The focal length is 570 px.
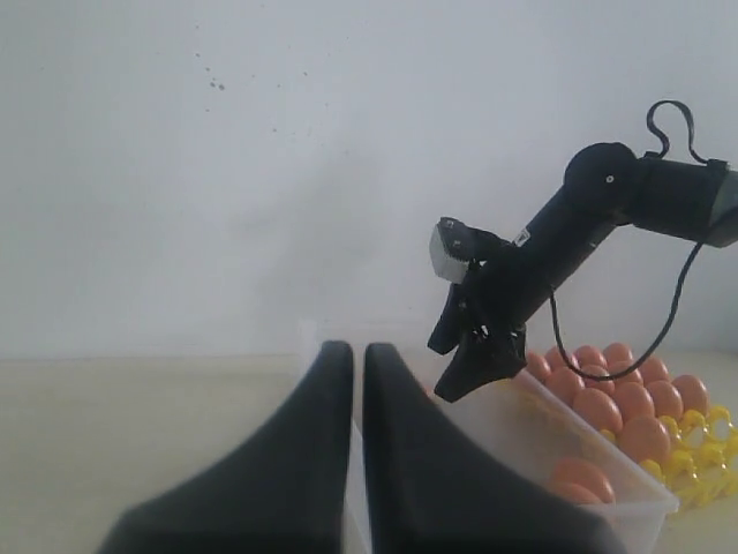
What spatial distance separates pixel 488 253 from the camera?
47.8 centimetres

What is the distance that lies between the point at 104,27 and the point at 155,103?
7.9 centimetres

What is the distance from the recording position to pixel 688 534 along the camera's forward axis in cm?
48.5

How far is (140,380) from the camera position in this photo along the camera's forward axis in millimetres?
611

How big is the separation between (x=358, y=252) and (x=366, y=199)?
6.6 cm

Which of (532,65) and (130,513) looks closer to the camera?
(130,513)

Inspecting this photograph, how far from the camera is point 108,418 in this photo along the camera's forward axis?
0.536m

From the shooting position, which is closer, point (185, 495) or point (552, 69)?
point (185, 495)

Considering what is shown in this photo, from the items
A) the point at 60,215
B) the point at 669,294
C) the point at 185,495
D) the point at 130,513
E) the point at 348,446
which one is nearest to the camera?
the point at 185,495

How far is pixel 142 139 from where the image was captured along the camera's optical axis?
1.906ft

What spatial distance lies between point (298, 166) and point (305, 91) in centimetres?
8.0

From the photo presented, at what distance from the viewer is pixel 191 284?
641mm

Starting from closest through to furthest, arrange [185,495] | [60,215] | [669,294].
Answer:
[185,495] → [60,215] → [669,294]

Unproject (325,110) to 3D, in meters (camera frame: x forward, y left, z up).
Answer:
(0.618, 0.044, 0.153)

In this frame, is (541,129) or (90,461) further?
(541,129)

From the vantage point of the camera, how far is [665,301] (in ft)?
2.752

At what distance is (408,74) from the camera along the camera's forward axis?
630mm

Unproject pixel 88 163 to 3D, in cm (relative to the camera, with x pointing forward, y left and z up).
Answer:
(57.5, 28.0, 8.8)

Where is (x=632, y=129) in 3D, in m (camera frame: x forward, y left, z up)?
(0.731, -0.339, 0.155)

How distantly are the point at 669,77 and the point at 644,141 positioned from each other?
3.20 inches

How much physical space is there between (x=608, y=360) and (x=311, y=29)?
1.633 ft

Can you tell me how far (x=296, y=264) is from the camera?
2.182ft

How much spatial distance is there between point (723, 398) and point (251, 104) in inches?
27.40
